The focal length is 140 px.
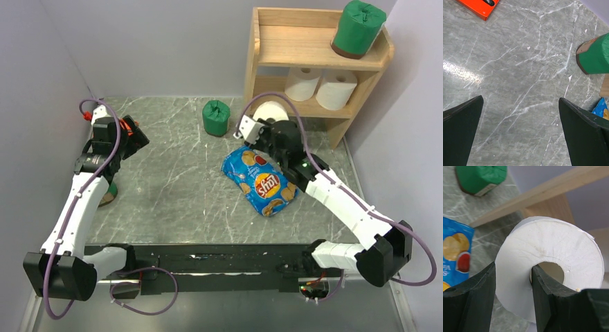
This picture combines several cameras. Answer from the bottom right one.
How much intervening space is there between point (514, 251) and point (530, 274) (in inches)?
1.10

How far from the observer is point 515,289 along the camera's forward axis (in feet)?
0.45

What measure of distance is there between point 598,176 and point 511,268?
15.6cm

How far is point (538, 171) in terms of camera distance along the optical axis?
50.0 cm

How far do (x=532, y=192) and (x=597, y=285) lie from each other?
20.1cm

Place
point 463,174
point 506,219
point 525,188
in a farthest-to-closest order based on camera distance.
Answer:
point 525,188 → point 506,219 → point 463,174

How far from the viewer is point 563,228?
125mm

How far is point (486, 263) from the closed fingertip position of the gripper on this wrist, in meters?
0.30

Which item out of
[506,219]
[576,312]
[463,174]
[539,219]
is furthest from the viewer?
[506,219]

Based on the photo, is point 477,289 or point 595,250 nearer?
point 477,289

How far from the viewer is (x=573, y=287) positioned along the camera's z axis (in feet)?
0.45

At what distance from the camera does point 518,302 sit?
0.460ft

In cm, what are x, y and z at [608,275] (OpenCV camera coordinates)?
(20.9, 6.7, 35.3)

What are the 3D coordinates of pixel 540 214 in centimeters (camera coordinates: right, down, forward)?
(3.1, -7.4, 29.4)

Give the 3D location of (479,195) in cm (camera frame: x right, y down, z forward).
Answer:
(-14.4, -16.5, 40.7)

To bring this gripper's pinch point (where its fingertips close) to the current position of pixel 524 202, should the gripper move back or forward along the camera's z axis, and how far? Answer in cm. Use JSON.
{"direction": "forward", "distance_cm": 10.1}

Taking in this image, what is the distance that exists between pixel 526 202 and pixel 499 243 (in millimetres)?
252

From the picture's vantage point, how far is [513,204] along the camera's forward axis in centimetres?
26.5

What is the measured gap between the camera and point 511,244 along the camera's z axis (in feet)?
0.42

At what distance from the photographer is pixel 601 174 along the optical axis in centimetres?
16.9

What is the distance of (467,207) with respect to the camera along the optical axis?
0.39m

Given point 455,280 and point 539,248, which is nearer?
point 539,248

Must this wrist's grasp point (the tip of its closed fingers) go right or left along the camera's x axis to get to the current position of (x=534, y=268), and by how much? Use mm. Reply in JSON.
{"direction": "right", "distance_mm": 20}

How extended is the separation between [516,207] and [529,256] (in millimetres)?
163

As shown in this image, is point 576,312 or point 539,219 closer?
point 576,312

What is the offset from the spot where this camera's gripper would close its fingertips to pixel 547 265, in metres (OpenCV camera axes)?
(0.034, -0.001, -0.011)

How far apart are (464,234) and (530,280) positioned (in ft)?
0.92
